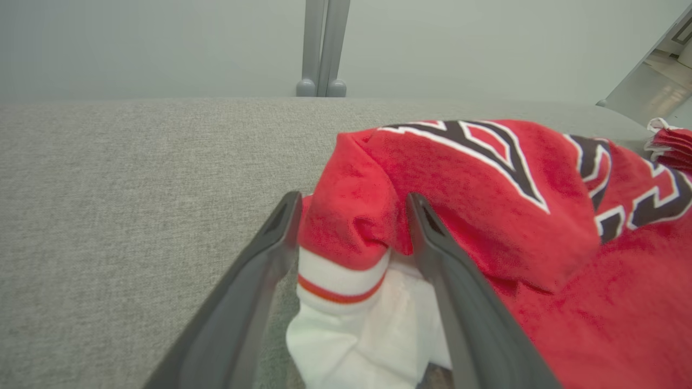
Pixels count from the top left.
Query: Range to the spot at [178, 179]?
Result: 0.159m
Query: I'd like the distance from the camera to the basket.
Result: basket not visible
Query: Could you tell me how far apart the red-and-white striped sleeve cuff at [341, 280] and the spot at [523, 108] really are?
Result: 0.377m
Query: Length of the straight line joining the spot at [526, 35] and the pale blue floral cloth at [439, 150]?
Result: not visible
